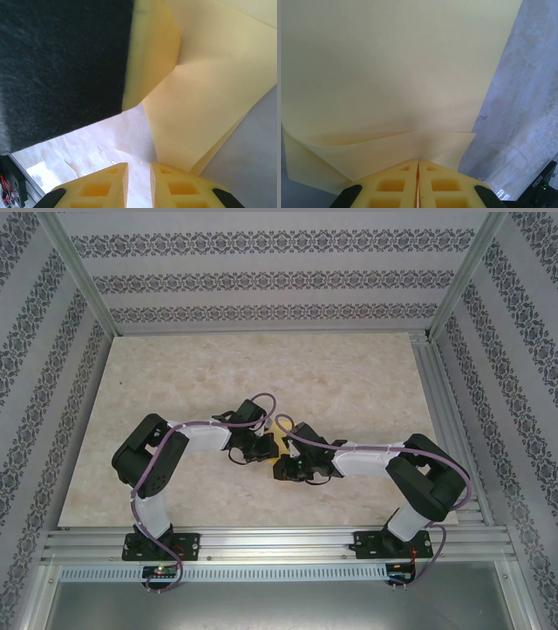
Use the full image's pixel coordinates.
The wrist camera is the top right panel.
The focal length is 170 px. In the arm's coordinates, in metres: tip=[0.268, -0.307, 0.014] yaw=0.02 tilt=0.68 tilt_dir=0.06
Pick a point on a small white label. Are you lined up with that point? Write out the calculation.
Small white label: pixel (538, 181)
Where the gripper would land, going straight down: (416, 166)
Gap right in the picture: about 0.284 m
Gap up in the picture: about -0.196 m
Picture right, in the arm's axes = (cos(yaw), sin(yaw)) = (cos(0.02), sin(0.02)) = (1.000, 0.020)
Picture up, in the arm's axes = (-sin(yaw), cos(yaw)) = (-0.020, 1.000)
Move = gap right * picture right + gap up * picture up = 0.284 * (1.000, 0.020) + (-0.196) * (-0.020, 1.000) = (0.288, -0.190) m
Target = tip + move = (0.268, -0.307) + (0.288, -0.190) = (0.556, -0.497) m
Distance to move = sqrt(0.288^2 + (-0.190)^2) = 0.345 m
Lined up (within 0.02 m)? 0.345 >= 0.02, so no
